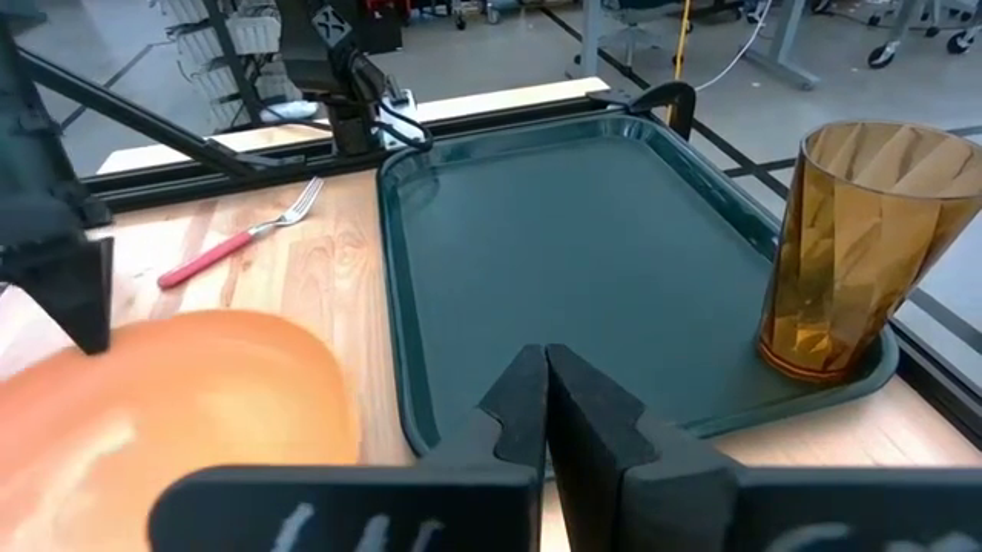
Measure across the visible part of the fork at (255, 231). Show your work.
Actual size ≈ 18.6 cm
Edges: (166, 289), (320, 190)
Size in the image = sqrt((320 - 166)^2 + (289 - 190)^2) = 183 px
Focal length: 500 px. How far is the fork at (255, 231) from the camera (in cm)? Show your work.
Distance = focal length * actual size / size in the image = 500 * 18.6 / 183 = 50.8 cm
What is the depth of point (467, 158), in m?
0.604
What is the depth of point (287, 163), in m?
0.582
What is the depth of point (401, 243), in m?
0.476
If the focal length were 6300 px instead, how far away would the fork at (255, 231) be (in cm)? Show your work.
Distance = focal length * actual size / size in the image = 6300 * 18.6 / 183 = 640.3 cm
